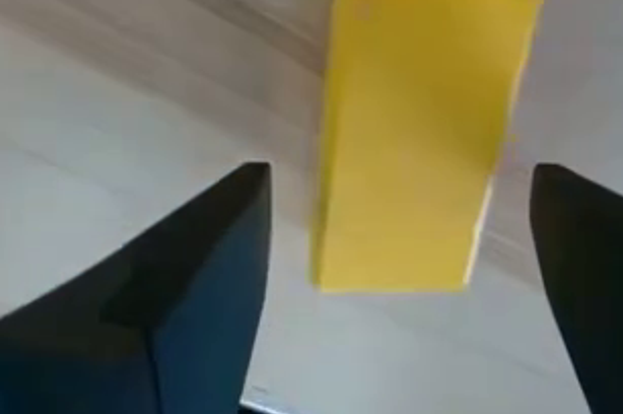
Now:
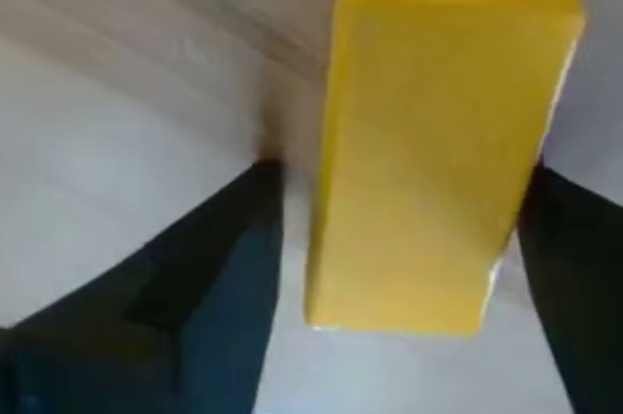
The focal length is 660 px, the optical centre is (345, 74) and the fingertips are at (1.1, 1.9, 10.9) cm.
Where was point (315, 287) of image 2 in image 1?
[322, 252]
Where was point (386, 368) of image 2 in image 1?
[374, 334]
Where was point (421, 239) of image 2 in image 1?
[414, 192]
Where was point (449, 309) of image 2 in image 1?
[439, 267]
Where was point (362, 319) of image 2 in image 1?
[361, 280]
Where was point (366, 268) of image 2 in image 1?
[366, 232]
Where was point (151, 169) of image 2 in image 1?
[160, 161]
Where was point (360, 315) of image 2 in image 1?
[360, 276]
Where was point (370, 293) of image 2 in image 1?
[369, 254]
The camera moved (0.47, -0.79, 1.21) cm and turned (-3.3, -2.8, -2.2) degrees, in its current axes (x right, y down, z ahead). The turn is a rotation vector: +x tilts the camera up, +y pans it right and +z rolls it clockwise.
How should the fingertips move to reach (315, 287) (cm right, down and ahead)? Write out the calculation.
Same point in image 1: (322, 252)
Lens distortion: small
With the camera's turn undone = (322, 252) rotated by (3.3, 2.8, 2.2) degrees = (348, 211)
Disparity in y = 211 − 287 = -76 px
Pixels from centre = 211 − 74 = 137 px
Depth = (focal length × move down − pixels from centre × move ahead) / disparity = (660 × (-0.79) − 137 × 1.21) / (-76) = (-521.4 − 165.77) / (-76) = -687.17 / (-76) = 9.0 cm
Right of the camera = (x − centre x) × depth / focal length = (315 − 345) × 9.0 / 660 = -0.4 cm
Down from the camera = (y − centre y) × depth / focal length = (287 − 74) × 9.0 / 660 = 2.9 cm
Offset = (right, down, depth) − fingertips = (-0.4, 2.9, 9.0) − (1.1, 1.9, 10.9) = (-1.5, 1.0, -1.9) cm
Between the fingers? yes
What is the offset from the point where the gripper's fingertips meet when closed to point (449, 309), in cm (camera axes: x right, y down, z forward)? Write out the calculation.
Same point in image 1: (439, 267)
Lens distortion: small
With the camera's turn undone = (439, 267) rotated by (3.3, 2.8, 2.2) degrees = (464, 232)
Disparity in y = 232 − 309 = -77 px
Pixels from centre = 232 − 74 = 158 px
Depth = (focal length × move down − pixels from centre × move ahead) / disparity = (660 × (-0.79) − 158 × 1.21) / (-77) = (-521.4 − 191.18) / (-77) = -712.58 / (-77) = 9.3 cm
Right of the camera = (x − centre x) × depth / focal length = (449 − 345) × 9.3 / 660 = 1.5 cm
Down from the camera = (y − centre y) × depth / focal length = (309 − 74) × 9.3 / 660 = 3.3 cm
Offset = (right, down, depth) − fingertips = (1.5, 3.3, 9.3) − (1.1, 1.9, 10.9) = (0.4, 1.4, -1.6) cm
Between the fingers? yes
